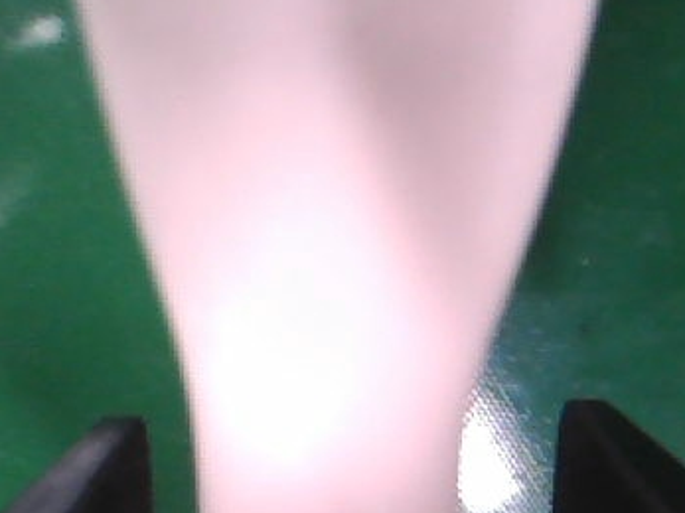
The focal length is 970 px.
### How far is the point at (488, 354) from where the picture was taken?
15.4 cm

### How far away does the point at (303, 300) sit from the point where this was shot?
9.3 cm

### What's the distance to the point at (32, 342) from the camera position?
15.5 cm

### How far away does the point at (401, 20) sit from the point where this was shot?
8.9 cm

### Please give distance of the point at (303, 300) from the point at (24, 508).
3.3 cm

